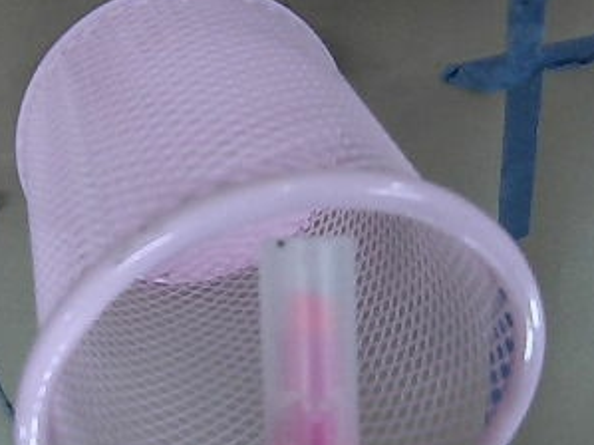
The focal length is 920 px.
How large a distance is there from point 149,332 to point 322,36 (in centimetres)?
8.2

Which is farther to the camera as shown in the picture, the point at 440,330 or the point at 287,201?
the point at 440,330

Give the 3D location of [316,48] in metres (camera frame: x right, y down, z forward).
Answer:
(0.004, -0.039, 0.213)

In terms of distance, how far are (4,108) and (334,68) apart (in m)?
0.08

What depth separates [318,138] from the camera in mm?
147

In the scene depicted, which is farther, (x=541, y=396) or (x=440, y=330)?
(x=541, y=396)

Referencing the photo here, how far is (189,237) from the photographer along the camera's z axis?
0.415ft

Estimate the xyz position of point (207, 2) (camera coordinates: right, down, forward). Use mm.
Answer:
(-19, -46, 201)

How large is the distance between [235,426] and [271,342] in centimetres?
6.2

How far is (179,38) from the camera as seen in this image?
0.18m

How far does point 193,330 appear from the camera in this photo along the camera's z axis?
224 millimetres

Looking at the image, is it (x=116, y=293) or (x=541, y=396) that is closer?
(x=116, y=293)

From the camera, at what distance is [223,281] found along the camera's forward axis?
23.9 centimetres

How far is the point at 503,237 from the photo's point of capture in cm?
14.4

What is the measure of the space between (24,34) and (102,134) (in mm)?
55

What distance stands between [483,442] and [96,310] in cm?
8.1

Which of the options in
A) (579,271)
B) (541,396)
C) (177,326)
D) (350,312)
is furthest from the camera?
(541,396)

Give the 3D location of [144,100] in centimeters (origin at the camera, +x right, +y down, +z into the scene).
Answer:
(-2.7, -2.1, 16.4)

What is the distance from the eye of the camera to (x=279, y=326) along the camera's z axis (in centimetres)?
14.4

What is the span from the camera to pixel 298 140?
14.6cm

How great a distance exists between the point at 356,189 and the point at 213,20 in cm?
7.6

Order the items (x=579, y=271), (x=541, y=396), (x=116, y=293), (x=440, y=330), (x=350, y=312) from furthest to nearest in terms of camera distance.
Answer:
(x=541, y=396) → (x=579, y=271) → (x=440, y=330) → (x=350, y=312) → (x=116, y=293)

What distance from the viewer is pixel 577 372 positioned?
0.32 metres
